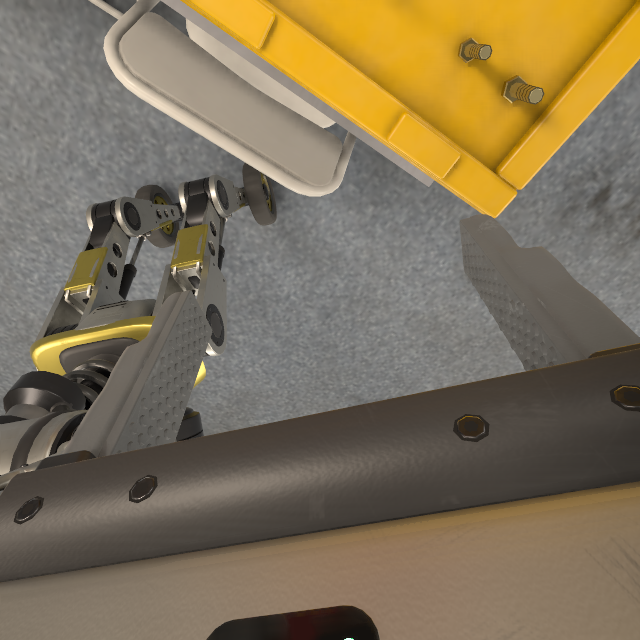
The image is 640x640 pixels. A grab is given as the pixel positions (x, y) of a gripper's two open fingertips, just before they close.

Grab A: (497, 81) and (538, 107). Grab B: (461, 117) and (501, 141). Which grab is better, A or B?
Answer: A

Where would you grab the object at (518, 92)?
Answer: [[508, 112], [528, 68]]

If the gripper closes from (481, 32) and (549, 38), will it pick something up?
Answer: No

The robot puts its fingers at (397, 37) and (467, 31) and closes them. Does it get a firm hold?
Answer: No

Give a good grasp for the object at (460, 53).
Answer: [[462, 65], [481, 34]]

